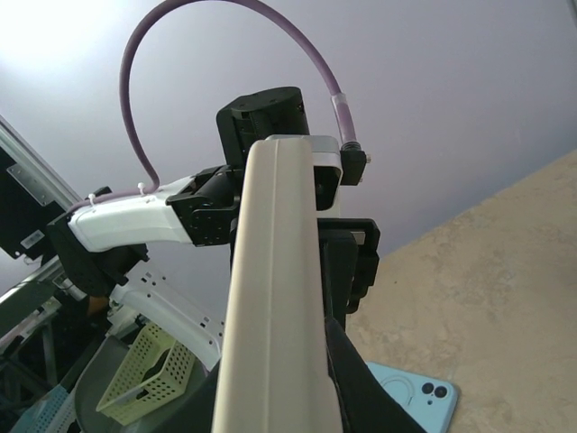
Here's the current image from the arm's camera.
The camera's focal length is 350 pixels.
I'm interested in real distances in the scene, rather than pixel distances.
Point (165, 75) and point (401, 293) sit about 60.3 cm from each other.
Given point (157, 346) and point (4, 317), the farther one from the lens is point (157, 346).
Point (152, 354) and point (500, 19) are 113.4 cm apart.
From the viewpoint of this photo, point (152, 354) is 100.3 cm away.
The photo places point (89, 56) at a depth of 66.5 cm.
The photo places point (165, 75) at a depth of 67.4 cm.
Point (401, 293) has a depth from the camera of 63.4 cm.
